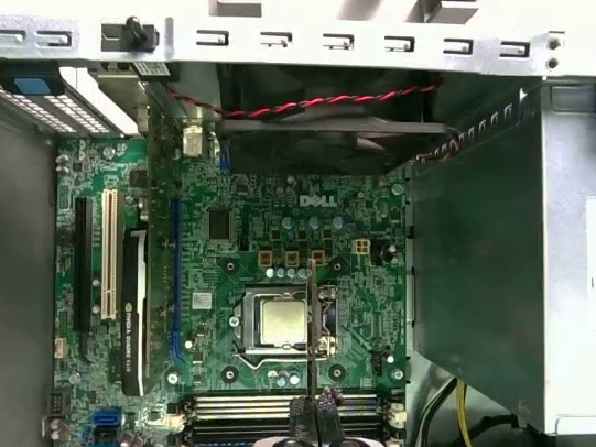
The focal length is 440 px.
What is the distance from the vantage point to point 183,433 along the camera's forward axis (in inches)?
10.93

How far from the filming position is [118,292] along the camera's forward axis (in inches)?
11.14

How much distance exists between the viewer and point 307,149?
0.714ft

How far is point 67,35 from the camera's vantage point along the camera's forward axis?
148 mm

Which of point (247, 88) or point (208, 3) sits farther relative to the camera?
point (208, 3)

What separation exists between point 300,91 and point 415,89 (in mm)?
44

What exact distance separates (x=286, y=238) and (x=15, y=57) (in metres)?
0.195

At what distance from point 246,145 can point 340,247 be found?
0.405 feet

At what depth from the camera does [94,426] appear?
0.281 metres

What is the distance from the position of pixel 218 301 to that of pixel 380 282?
11.5 centimetres

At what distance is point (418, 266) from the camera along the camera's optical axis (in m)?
0.313

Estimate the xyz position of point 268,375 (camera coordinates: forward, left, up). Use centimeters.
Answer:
(29.9, 2.1, -10.6)

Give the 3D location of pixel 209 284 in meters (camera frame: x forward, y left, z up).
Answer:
(0.301, 0.061, -0.043)

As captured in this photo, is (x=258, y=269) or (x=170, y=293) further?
(x=258, y=269)

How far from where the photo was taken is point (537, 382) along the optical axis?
0.176m

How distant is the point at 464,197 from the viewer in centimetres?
24.5

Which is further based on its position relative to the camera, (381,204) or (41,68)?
(381,204)

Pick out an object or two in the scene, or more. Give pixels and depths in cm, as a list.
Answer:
- grey power-supply box (486, 284): 21.8 cm
- processor socket (279, 319): 29.8 cm
- green motherboard (267, 228): 30.7 cm
